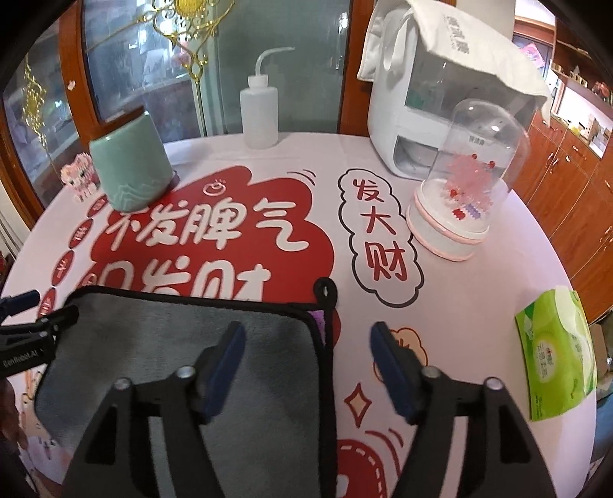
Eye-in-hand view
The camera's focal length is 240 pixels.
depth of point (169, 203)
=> Around 27.5 cm.
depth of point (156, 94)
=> Around 33.2 cm.
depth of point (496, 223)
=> Around 28.7 cm.
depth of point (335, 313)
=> Around 19.6 cm.
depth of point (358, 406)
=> Around 14.9 cm.
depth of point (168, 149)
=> Around 38.1 cm.
